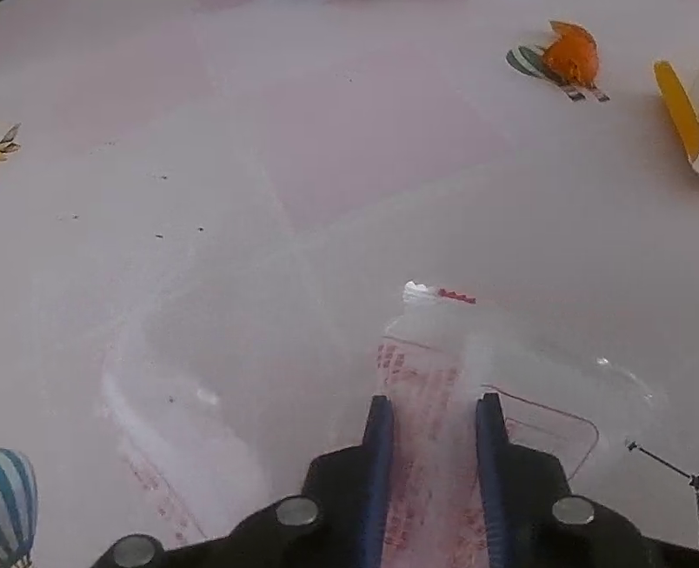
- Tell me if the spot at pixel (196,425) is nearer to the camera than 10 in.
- yep
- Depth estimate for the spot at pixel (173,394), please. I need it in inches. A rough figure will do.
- approximately 6 in
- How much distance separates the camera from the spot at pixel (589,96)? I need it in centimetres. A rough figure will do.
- approximately 22 cm
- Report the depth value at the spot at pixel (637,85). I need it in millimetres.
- approximately 226 mm
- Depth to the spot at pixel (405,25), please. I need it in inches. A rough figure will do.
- approximately 10 in
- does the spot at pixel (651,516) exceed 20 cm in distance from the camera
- nope
